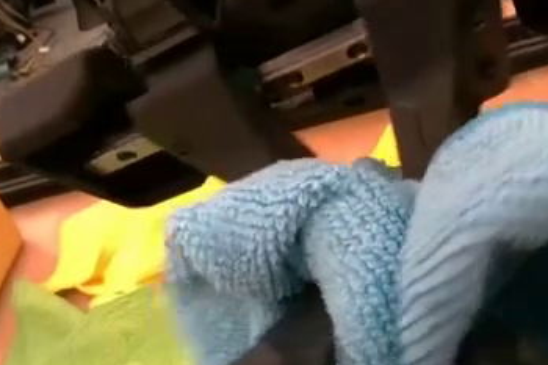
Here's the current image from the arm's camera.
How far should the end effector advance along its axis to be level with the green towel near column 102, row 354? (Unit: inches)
7.4 in
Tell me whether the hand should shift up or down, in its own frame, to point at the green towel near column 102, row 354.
Down
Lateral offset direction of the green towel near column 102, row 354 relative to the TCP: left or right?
Left
